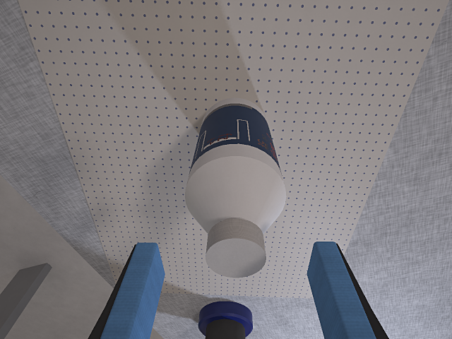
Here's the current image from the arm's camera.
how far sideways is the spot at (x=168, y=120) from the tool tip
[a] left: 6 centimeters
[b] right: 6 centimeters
a
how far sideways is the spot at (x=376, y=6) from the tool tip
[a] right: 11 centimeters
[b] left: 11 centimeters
a
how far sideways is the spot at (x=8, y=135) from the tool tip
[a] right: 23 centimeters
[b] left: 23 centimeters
b
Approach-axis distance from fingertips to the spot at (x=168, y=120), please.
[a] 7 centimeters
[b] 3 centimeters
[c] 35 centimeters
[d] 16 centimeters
d
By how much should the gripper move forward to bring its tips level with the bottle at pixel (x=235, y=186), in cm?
4 centimeters
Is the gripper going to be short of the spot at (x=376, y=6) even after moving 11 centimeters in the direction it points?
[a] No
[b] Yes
b
